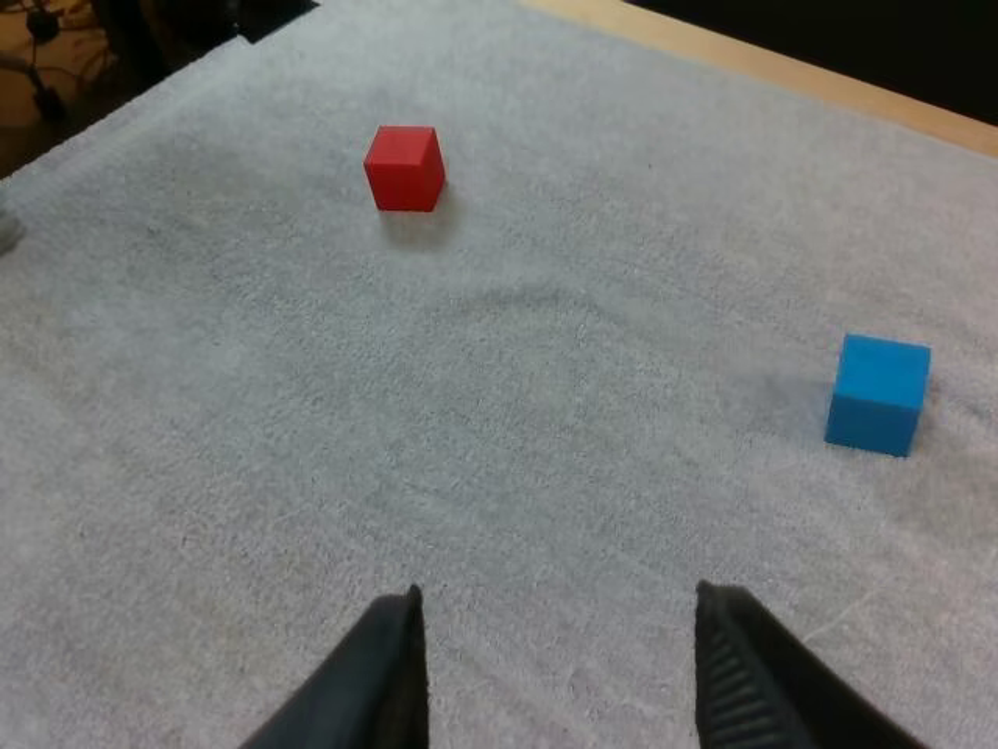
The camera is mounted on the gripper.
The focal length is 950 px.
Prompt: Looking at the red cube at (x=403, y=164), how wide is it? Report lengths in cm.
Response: 5.4 cm.

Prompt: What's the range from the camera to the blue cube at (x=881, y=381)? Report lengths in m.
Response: 0.448 m.

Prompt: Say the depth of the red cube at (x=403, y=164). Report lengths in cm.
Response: 59.9 cm.

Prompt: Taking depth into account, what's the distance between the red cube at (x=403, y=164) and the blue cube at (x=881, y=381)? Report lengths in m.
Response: 0.317 m.

